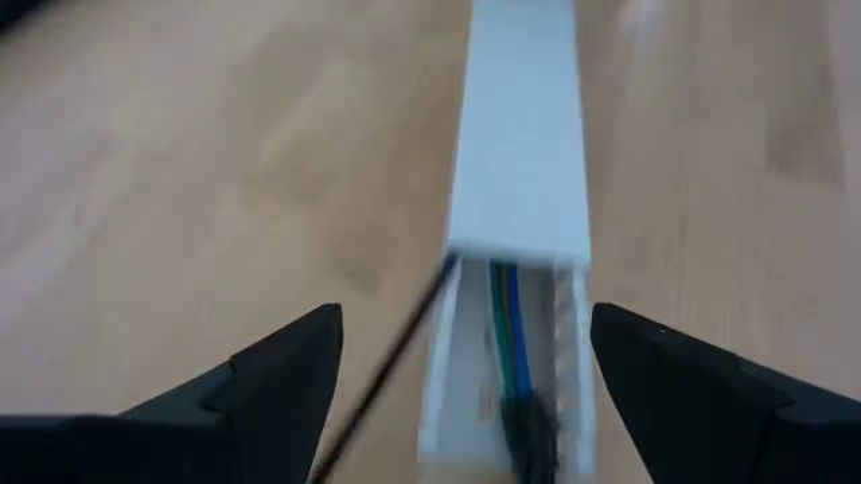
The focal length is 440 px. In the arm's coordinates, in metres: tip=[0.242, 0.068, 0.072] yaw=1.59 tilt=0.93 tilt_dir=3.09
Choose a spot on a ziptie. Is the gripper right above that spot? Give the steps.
Ziptie: at (384, 371)
Where the gripper would land: (444, 395)
Gap right in the image ≈ -0.024 m
Gap up in the image ≈ 0.009 m
Image right, in the arm's axes = (cos(yaw), sin(yaw)) = (cos(1.59), sin(1.59)) = (-0.019, 1.000)
Image up, in the arm's axes = (-sin(yaw), cos(yaw)) = (-1.000, -0.019)
Move = gap right * image right + gap up * image up = -0.024 * (-0.019, 1.000) + 0.009 * (-1.000, -0.019) = (-0.009, -0.024) m
Target = tip + move = (0.242, 0.068) + (-0.009, -0.024) = (0.233, 0.044) m
Distance to move = sqrt((-0.009)^2 + (-0.024)^2) = 0.026 m
Lined up (within 0.02 m)? 0.026 >= 0.02, so no
